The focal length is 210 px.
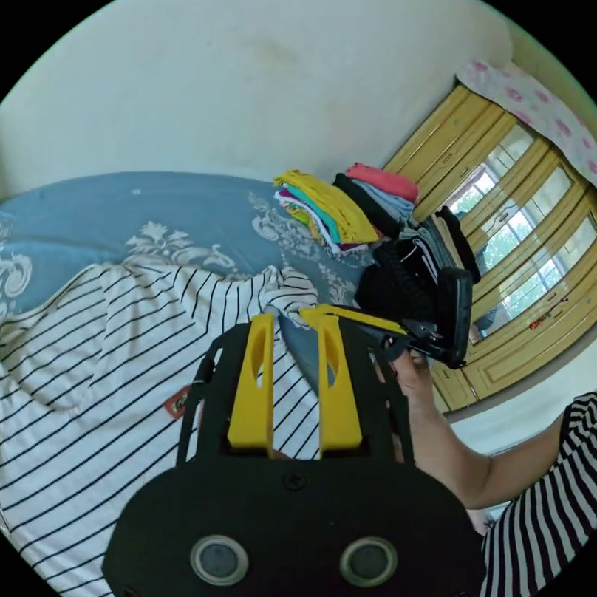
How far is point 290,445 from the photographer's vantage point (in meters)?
0.259

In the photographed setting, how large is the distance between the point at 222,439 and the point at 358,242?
800 mm

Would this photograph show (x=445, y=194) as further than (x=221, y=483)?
Yes

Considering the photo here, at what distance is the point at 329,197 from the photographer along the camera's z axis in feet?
2.402

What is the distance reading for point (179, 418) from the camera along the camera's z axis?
0.687 ft

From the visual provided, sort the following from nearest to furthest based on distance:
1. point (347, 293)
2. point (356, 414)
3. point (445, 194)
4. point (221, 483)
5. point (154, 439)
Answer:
point (221, 483), point (356, 414), point (154, 439), point (347, 293), point (445, 194)

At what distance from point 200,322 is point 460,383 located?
1.918 metres

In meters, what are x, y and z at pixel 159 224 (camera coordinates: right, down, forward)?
(-0.312, -0.178, 0.400)

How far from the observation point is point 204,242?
1.462ft

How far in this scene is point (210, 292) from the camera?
35.7cm

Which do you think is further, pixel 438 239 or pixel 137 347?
pixel 438 239

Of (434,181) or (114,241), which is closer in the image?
(114,241)

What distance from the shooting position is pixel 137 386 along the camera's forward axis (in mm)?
202

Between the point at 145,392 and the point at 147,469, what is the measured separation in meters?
0.098

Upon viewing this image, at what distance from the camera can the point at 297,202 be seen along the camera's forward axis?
748 millimetres

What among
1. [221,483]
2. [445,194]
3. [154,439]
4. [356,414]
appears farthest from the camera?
[445,194]

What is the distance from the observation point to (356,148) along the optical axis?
1054 mm

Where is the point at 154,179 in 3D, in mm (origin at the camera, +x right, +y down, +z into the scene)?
(-421, -368, 482)

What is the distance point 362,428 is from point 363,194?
1115 millimetres

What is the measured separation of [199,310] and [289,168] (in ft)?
3.010

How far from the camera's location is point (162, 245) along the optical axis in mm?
372

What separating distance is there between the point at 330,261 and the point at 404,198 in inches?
23.58

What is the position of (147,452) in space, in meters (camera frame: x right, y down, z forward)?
(-0.178, 0.173, 0.159)
